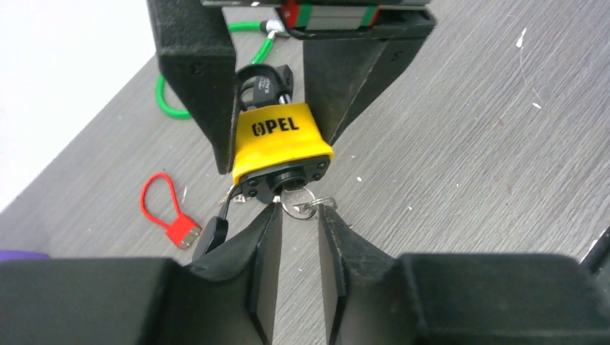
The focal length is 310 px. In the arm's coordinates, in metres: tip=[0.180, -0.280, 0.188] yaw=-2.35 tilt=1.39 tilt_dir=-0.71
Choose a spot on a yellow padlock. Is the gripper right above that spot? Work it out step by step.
Yellow padlock: pixel (278, 138)
Where the gripper would land: (368, 276)
Offset right in the image ≈ 0.000 m
Offset up in the image ≈ 0.027 m
Image right, in the arm's axes = (cos(yaw), sin(yaw)) = (cos(-2.35), sin(-2.35)) = (-0.703, -0.711)
Image up, in the arm's axes = (-sin(yaw), cos(yaw)) = (0.711, -0.703)
Move = offset right · image right + offset up · image up = 0.000 · (-0.703, -0.711) + 0.027 · (0.711, -0.703) = (0.019, -0.019) m
Target = tip + move = (0.180, -0.280) + (0.019, -0.019) = (0.199, -0.299) m
Distance to move = √(0.019² + (-0.019)²) = 0.027 m
Lined up (within 0.02 m)? 0.027 ≥ 0.02, so no
